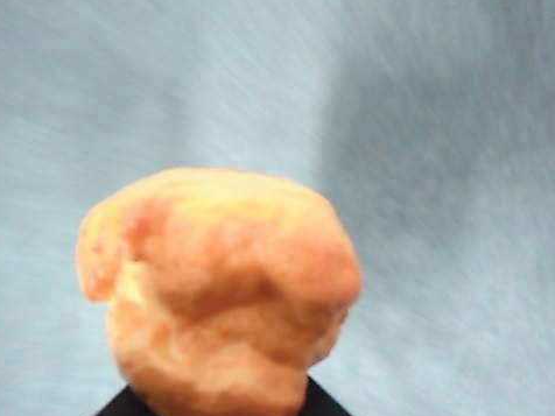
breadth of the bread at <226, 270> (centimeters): 4.5
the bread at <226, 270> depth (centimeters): 7.6
